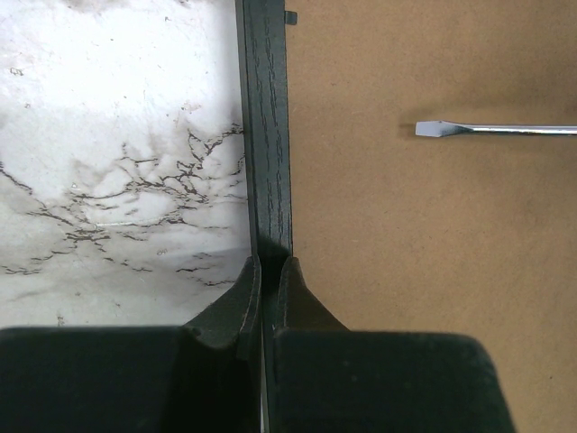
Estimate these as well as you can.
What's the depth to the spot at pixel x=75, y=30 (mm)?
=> 119 mm.
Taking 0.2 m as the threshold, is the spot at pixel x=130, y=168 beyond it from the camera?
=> No.
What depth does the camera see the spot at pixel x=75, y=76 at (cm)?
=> 12.3 cm.
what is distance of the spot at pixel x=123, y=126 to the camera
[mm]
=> 131 mm.
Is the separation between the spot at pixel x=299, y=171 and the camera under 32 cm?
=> Yes.
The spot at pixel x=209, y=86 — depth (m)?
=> 0.137 m.
